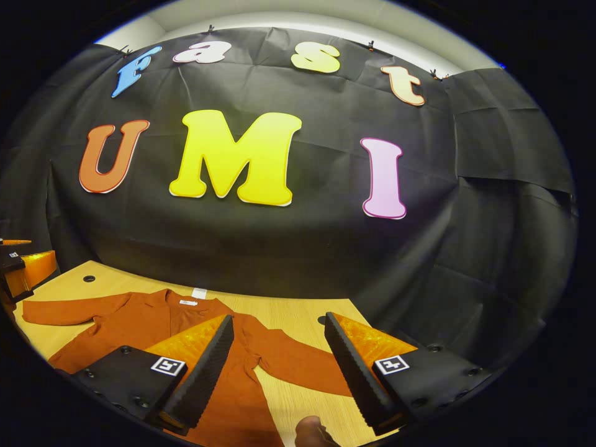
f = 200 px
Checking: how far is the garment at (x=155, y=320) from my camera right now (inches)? The camera is 13.6 in from the garment at (x=155, y=320).
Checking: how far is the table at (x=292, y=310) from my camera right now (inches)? The camera is 22.7 in from the table at (x=292, y=310).
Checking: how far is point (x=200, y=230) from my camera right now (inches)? The camera is 21.4 in from point (x=200, y=230).
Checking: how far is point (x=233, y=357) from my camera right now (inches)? The camera is 11.9 in from point (x=233, y=357).
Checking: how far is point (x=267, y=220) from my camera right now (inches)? The camera is 22.8 in from point (x=267, y=220).
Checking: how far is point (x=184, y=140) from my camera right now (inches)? The camera is 19.6 in from point (x=184, y=140).
